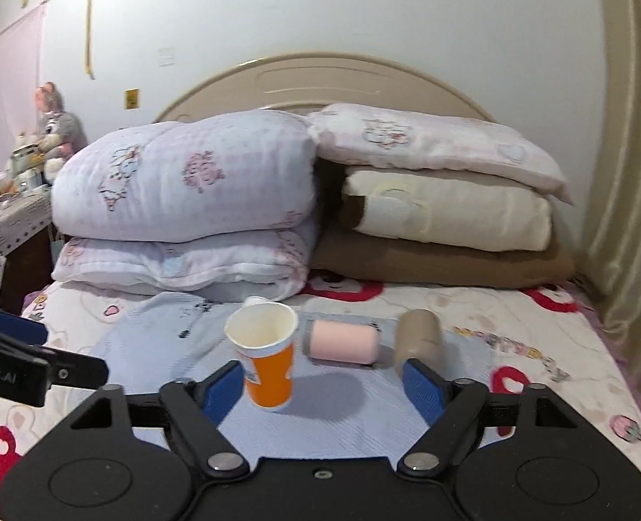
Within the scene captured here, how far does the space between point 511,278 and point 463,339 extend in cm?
24.1

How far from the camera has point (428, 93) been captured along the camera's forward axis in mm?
918

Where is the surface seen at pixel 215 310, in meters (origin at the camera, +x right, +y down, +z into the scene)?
(-0.205, 0.095, 0.620)

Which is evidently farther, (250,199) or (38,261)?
(38,261)

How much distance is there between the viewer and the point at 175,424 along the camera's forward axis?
66mm

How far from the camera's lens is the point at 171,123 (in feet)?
2.500

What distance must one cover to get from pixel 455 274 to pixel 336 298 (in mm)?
275

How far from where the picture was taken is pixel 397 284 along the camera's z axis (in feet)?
2.444

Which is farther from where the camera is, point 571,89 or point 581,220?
point 581,220

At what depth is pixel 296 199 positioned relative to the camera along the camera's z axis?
60.4 centimetres

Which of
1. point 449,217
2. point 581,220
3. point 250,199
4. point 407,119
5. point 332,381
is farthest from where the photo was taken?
point 581,220

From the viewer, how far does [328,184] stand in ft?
2.635

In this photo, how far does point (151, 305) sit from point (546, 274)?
903 millimetres

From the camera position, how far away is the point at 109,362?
18.58 inches

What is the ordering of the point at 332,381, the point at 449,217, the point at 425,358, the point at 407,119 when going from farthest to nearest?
the point at 407,119 > the point at 449,217 > the point at 332,381 > the point at 425,358

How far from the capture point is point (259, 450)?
359 millimetres

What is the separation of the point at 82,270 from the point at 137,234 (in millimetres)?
186

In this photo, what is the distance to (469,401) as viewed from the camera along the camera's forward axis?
0.258 feet

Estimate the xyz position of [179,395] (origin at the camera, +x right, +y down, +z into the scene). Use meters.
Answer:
(-0.039, 0.036, 0.080)

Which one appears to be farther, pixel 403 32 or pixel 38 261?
pixel 38 261

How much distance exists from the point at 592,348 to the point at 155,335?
894 millimetres

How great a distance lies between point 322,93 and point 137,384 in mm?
944

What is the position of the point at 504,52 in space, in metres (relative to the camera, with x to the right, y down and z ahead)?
(0.618, -0.727, 0.836)
